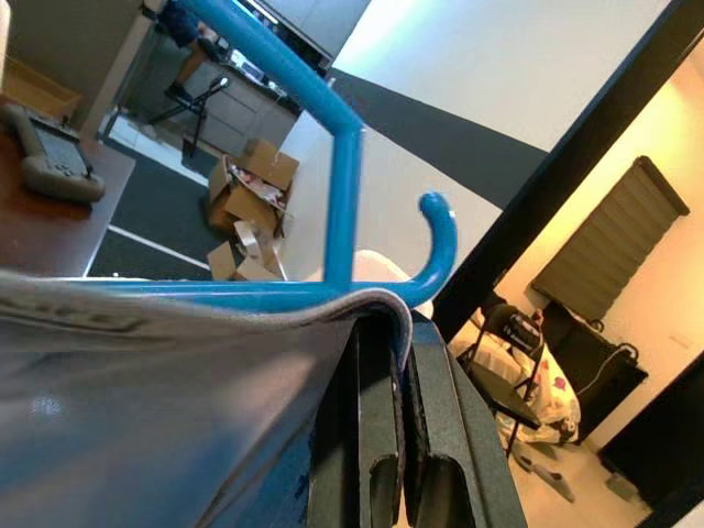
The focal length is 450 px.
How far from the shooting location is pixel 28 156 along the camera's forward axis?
532 millimetres

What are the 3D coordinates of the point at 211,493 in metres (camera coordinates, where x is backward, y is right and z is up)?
(-0.095, -0.030, -0.051)

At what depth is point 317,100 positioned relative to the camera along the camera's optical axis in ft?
0.312

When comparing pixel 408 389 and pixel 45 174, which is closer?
pixel 408 389

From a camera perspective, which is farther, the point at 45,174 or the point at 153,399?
the point at 45,174

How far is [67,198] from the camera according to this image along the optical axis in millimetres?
544

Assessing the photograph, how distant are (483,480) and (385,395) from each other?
19 millimetres

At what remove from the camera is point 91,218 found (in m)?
0.551

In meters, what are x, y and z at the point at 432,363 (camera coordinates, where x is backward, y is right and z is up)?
(-0.081, 0.015, -0.019)

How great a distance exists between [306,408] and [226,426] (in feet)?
0.074

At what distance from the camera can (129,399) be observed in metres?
0.090

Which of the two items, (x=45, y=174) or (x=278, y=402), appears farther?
(x=45, y=174)

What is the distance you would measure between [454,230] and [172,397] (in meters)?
0.076

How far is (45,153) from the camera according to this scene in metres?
0.549

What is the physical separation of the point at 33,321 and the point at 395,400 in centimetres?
6.2

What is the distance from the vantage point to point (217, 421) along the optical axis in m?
0.103

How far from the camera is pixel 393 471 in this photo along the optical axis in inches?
2.56

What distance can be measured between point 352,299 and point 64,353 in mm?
53

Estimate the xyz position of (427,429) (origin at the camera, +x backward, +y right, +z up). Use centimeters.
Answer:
(-6.8, 1.2, -2.7)

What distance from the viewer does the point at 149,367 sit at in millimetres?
84

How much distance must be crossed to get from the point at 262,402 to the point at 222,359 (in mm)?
15
